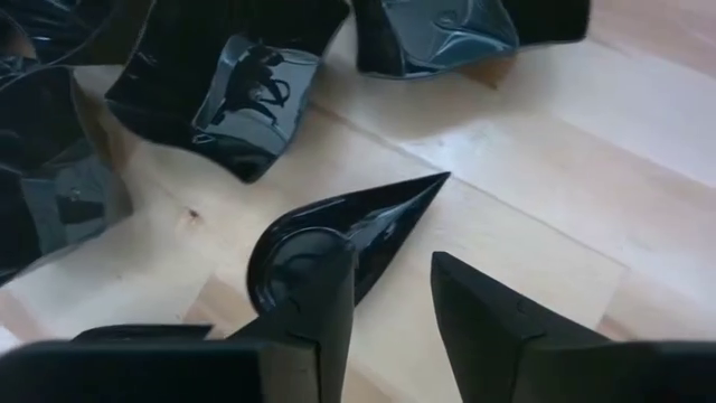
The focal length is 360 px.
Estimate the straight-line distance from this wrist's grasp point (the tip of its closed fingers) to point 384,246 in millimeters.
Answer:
44

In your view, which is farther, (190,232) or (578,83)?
(190,232)

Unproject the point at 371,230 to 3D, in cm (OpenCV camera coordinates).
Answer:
(0.6, 1.1, 15.3)

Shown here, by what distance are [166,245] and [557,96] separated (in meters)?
0.197

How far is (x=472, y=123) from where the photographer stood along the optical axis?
0.165 m

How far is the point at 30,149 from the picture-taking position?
0.623 feet

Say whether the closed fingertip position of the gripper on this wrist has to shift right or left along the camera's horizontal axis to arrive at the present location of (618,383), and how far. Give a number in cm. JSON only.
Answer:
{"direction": "right", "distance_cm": 1.8}

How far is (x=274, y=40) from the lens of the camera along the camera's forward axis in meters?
0.177

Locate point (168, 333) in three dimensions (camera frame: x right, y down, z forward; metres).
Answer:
(-0.081, 0.055, 0.156)

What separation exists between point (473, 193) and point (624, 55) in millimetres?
86

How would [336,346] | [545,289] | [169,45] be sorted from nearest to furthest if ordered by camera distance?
[336,346] < [545,289] < [169,45]

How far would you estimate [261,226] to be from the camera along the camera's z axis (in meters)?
0.176

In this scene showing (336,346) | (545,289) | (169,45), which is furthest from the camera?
(169,45)

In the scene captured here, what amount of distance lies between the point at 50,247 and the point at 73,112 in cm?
6.7

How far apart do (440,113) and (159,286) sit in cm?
15.9

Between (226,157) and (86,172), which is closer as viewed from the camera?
(226,157)

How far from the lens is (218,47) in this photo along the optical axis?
18.5 centimetres

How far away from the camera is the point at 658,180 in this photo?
0.145m

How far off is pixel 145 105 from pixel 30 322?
0.423 feet

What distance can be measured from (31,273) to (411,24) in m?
0.231

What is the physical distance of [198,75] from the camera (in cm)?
18.5

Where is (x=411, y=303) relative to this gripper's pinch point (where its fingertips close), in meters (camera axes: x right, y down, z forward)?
(0.013, 0.025, 0.051)

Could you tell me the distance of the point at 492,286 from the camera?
3.18 inches

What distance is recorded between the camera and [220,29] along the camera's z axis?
0.598 ft

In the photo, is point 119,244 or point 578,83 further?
point 119,244

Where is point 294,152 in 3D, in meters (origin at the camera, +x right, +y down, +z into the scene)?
(-0.031, -0.025, 0.179)

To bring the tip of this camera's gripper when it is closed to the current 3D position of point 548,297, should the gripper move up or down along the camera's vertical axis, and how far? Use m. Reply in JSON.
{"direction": "down", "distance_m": 0.020}
